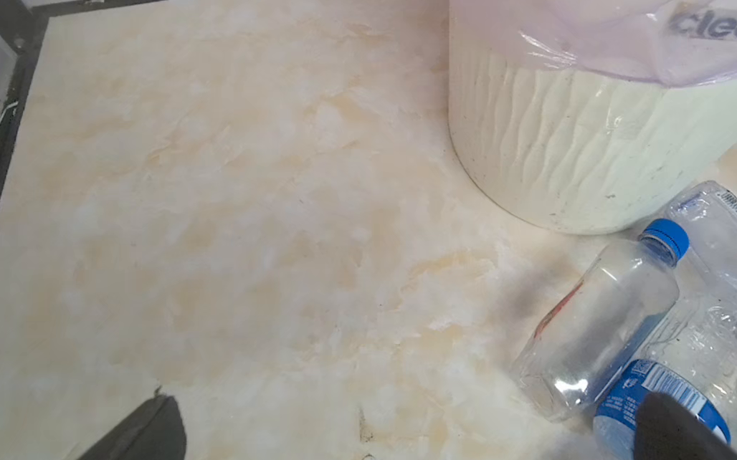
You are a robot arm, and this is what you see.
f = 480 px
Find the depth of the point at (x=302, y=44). Approx. 49.8 centimetres
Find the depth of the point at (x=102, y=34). Approx. 52.2 centimetres
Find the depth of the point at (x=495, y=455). Approx. 34.0 centimetres
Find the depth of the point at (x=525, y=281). Approx. 38.3 centimetres
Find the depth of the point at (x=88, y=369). Approx. 38.4 centimetres
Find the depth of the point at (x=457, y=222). Approx. 40.7 centimetres
